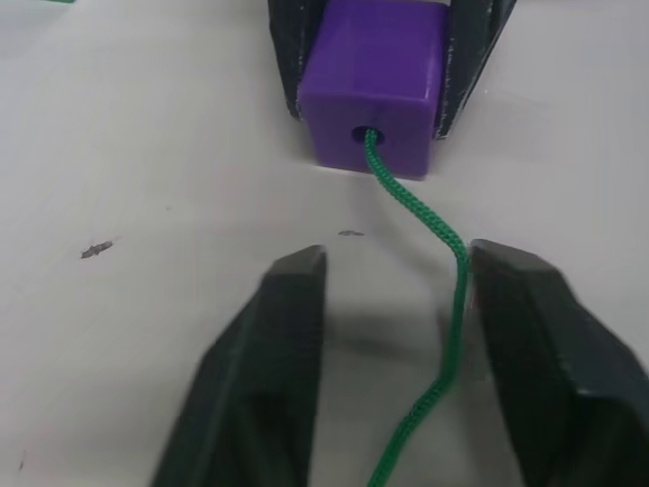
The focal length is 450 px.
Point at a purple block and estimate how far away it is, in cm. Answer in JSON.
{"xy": [373, 73], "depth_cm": 9.1}
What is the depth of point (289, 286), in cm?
7.4
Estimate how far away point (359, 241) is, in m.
0.109
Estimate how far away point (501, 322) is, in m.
0.077
